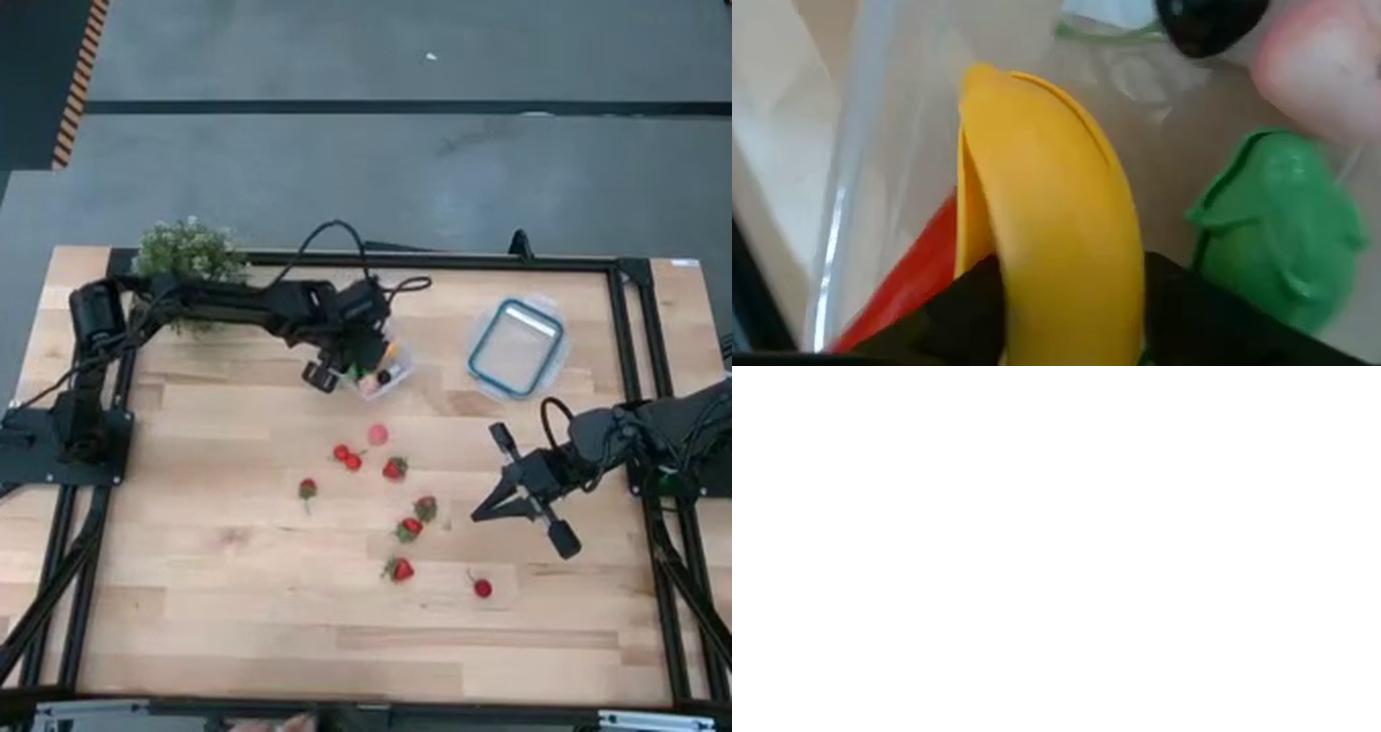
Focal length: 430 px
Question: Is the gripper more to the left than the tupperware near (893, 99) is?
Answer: no

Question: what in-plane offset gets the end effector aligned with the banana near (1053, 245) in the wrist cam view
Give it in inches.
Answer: 0.3 inches left, 0.7 inches up

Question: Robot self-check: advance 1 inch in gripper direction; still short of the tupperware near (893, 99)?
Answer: yes

